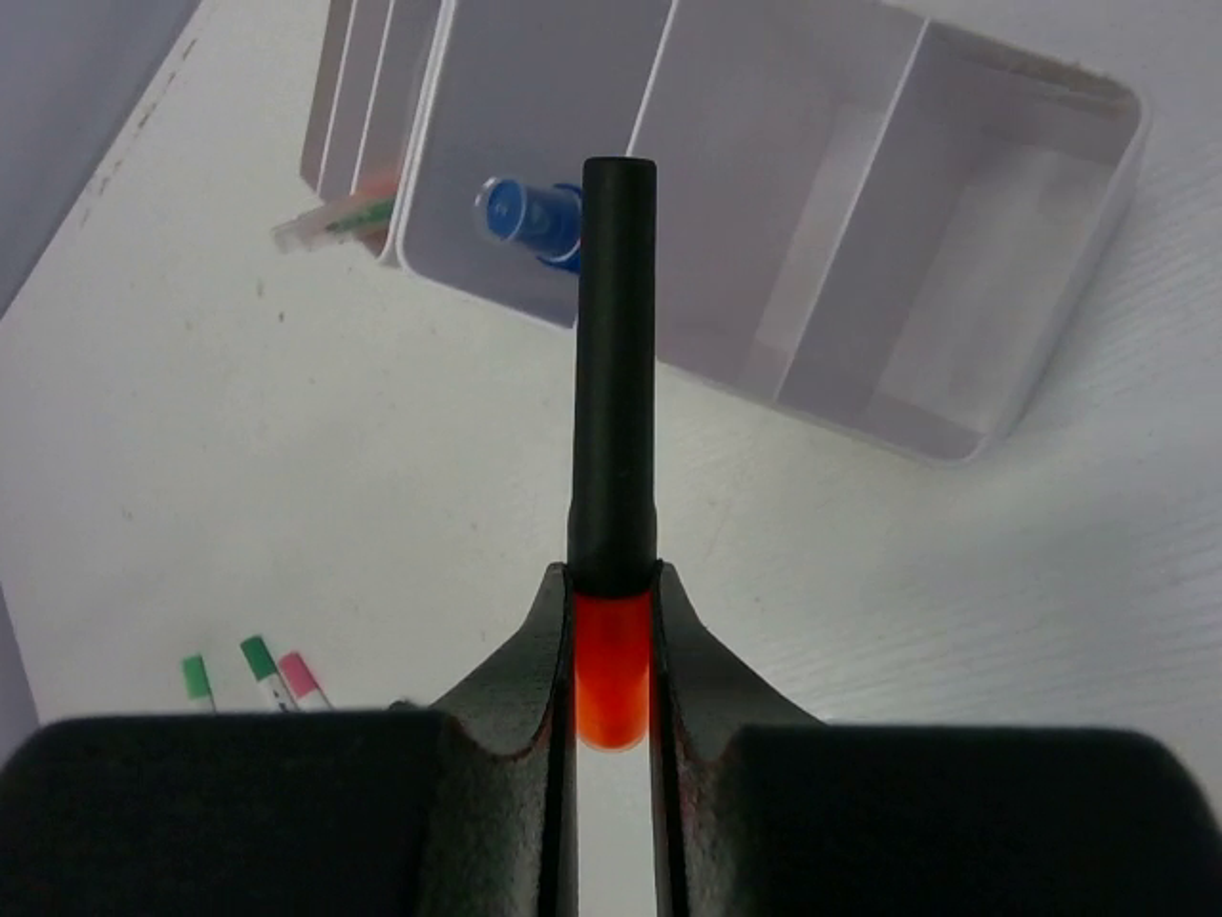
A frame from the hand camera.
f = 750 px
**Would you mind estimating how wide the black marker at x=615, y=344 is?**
13 mm

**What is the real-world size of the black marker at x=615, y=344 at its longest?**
101 mm

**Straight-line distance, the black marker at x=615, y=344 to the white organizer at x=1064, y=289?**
161 mm

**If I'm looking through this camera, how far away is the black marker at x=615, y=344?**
121 mm

